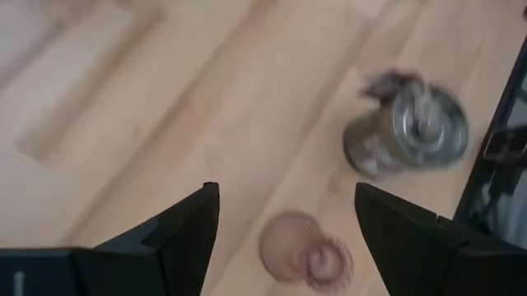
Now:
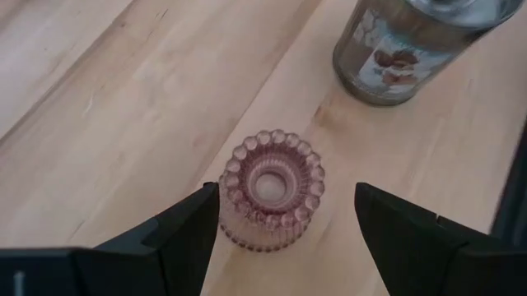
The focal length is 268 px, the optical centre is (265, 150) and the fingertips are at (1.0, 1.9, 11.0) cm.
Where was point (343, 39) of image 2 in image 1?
[353, 137]
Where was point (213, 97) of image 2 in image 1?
[257, 168]
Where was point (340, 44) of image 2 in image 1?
[350, 137]
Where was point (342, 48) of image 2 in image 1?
[352, 142]
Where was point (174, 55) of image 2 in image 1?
[226, 130]
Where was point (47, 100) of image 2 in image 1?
[130, 165]
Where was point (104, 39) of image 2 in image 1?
[171, 113]
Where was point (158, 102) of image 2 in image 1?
[215, 168]
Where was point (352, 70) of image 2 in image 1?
[358, 158]
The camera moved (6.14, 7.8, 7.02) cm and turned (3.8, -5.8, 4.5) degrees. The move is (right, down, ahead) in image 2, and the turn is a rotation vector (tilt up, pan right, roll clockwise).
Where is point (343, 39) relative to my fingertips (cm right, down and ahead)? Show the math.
In image 1: (353, 137)
Lens distortion: small
Without the rotation = (353, 137) rotated by (-3.8, 5.8, -4.5) degrees = (383, 146)
Shift in y = 146 - 39 = 107 px
Pixels from centre = 146 - 150 = -4 px
Depth = (focal length * move down - pixels from centre * move ahead) / shift = (268 * 7.8 - (-4) * 7.02) / 107 = (2090.4 - (-28.08)) / 107 = 2118.48 / 107 = 19.8 cm
Right of the camera = (x - centre x) * depth / focal length = (343 - 265) * 19.8 / 268 = 5.8 cm
Down from the camera = (y - centre y) * depth / focal length = (39 - 150) * 19.8 / 268 = -8.2 cm
Offset = (right, down, depth) - fingertips = (5.8, -8.2, 19.8) - (1.0, 1.9, 11.0) = (4.8, -10.1, 8.8) cm
Would closing now pinch that exact spot? no
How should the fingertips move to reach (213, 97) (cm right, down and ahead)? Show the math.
In image 1: (257, 168)
Lens distortion: small
Without the rotation = (257, 168) rotated by (-3.8, 5.8, -4.5) degrees = (286, 186)
Shift in y = 186 - 97 = 89 px
Pixels from centre = 186 - 150 = 36 px
Depth = (focal length * move down - pixels from centre * move ahead) / shift = (268 * 7.8 - 36 * 7.02) / 89 = (2090.4 - 252.72) / 89 = 1837.68 / 89 = 20.6 cm
Right of the camera = (x - centre x) * depth / focal length = (213 - 265) * 20.6 / 268 = -4.0 cm
Down from the camera = (y - centre y) * depth / focal length = (97 - 150) * 20.6 / 268 = -4.1 cm
Offset = (right, down, depth) - fingertips = (-4.0, -4.1, 20.6) - (1.0, 1.9, 11.0) = (-5.0, -6.0, 9.6) cm
Would closing now pinch that exact spot? no
